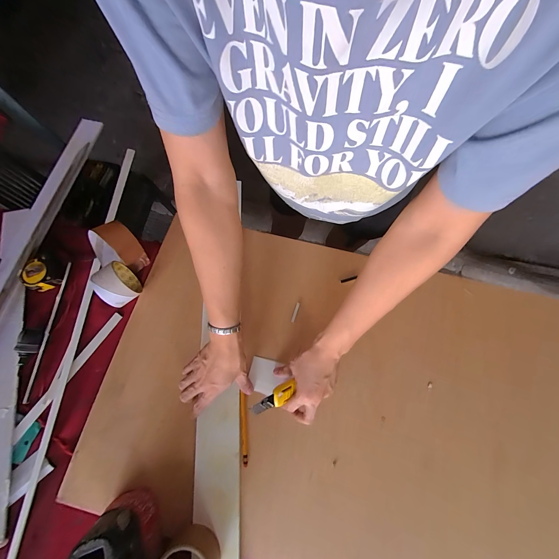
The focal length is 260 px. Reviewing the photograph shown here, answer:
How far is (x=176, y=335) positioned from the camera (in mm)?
526

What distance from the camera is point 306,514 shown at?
1.442 feet

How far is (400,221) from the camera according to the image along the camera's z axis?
0.32 meters

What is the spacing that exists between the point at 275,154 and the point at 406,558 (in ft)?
2.13

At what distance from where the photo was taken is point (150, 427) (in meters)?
0.48

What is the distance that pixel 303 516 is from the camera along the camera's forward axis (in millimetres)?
439

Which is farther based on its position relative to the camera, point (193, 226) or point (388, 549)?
point (388, 549)

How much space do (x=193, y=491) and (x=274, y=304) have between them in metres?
0.35

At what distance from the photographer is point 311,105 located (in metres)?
0.23

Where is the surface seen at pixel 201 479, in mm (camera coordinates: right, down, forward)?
(-134, 346, 446)

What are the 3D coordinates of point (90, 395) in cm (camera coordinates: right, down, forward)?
(-36.0, 22.0, 49.2)

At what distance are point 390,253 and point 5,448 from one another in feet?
2.42

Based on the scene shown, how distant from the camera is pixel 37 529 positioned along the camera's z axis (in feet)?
1.45

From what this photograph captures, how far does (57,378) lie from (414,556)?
27.58 inches

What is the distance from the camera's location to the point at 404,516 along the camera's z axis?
0.43 m

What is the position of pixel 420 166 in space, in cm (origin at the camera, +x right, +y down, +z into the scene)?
(14.0, -11.3, 25.7)

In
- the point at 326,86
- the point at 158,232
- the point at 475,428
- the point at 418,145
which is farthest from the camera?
the point at 158,232

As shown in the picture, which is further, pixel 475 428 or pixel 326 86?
pixel 475 428

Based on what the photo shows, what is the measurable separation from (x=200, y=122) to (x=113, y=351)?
471 millimetres

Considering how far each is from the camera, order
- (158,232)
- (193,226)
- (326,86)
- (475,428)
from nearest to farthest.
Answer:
(326,86) < (193,226) < (475,428) < (158,232)

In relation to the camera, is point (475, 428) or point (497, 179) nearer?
point (497, 179)

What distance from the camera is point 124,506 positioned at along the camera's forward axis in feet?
1.33

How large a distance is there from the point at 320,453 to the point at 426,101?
20.85 inches
